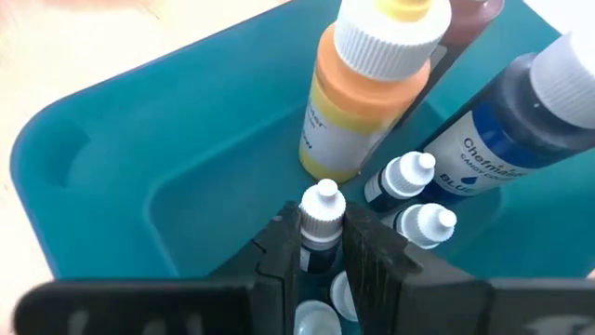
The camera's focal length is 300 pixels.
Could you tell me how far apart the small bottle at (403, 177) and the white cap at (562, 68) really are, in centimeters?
~5.5 cm
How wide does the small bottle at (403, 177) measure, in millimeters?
~16 mm
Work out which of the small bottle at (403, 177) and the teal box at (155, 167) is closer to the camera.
the small bottle
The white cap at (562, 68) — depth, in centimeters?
~7.9 cm
